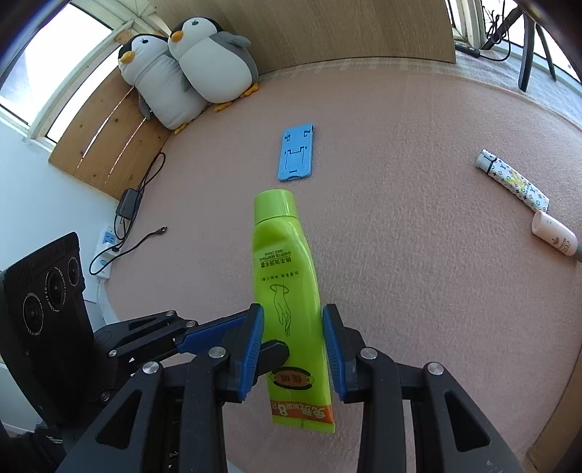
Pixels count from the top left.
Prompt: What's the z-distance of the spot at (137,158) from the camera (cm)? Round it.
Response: The spot at (137,158) has a depth from the camera of 43 cm.

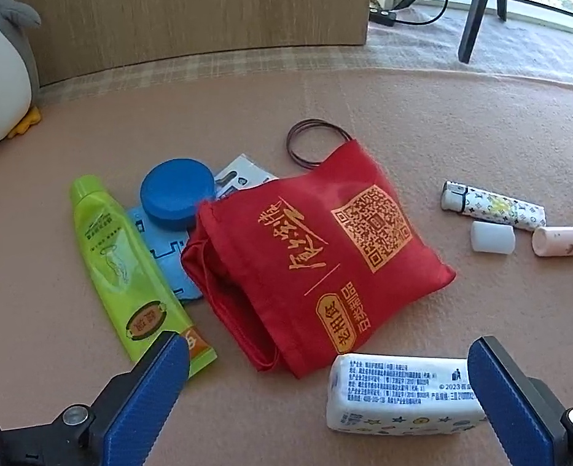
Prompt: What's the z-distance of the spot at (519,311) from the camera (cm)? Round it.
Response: The spot at (519,311) has a depth from the camera of 20 cm.

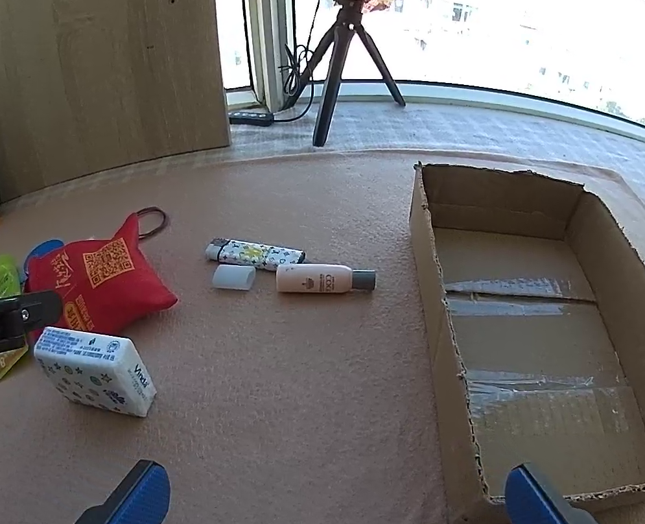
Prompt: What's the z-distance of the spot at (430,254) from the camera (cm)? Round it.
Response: The spot at (430,254) has a depth from the camera of 25 cm.

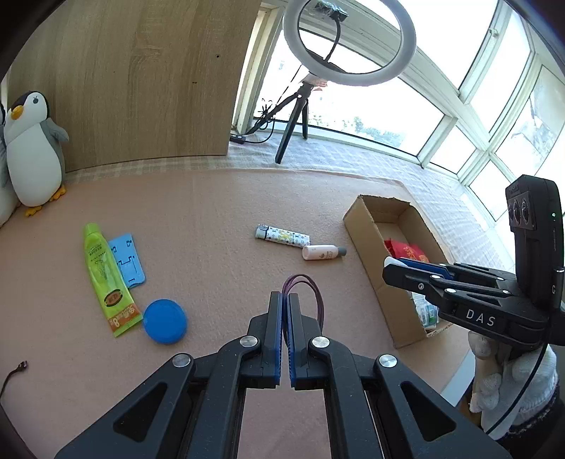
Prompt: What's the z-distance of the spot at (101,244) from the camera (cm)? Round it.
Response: The spot at (101,244) has a depth from the camera of 21 cm.

